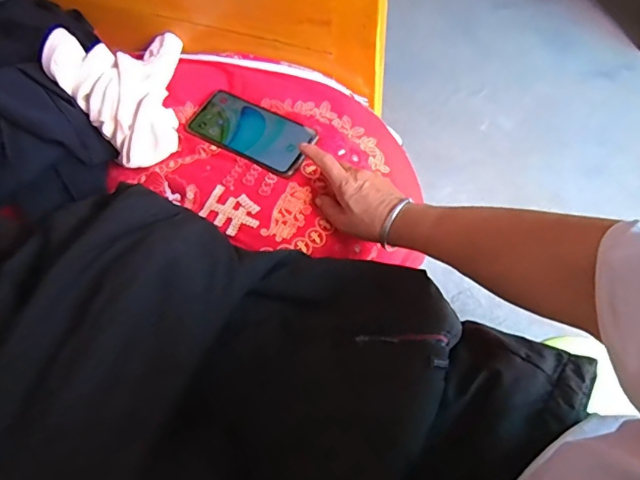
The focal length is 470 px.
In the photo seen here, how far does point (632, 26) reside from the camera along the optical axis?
1825 mm

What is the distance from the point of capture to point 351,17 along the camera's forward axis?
52.5cm

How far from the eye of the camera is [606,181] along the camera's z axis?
117.3 centimetres

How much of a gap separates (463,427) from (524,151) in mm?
985

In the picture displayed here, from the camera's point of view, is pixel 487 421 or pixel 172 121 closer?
pixel 487 421

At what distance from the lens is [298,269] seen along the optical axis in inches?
18.62

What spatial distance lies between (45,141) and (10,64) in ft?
0.420

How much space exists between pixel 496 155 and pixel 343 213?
86.9 centimetres

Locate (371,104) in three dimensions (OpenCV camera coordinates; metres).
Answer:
(0.067, -0.176, 0.616)

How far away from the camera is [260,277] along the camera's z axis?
466mm

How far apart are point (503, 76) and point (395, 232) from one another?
1136 millimetres

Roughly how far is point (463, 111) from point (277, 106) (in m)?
0.875

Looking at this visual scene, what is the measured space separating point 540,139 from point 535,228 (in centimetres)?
102.0

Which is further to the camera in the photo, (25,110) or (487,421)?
(25,110)

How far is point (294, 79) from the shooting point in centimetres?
60.3

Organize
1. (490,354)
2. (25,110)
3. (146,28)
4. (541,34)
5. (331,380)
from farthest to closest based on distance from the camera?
(541,34) > (146,28) > (25,110) > (490,354) > (331,380)

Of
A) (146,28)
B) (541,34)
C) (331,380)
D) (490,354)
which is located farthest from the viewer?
(541,34)

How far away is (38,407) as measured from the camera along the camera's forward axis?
1.153 ft

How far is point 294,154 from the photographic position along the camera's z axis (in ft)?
1.853

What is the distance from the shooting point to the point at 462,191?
1201mm

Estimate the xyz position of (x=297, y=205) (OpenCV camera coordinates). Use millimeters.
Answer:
(-26, -40, 545)

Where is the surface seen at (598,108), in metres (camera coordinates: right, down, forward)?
(0.766, -0.362, 1.304)

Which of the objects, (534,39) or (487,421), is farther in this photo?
(534,39)
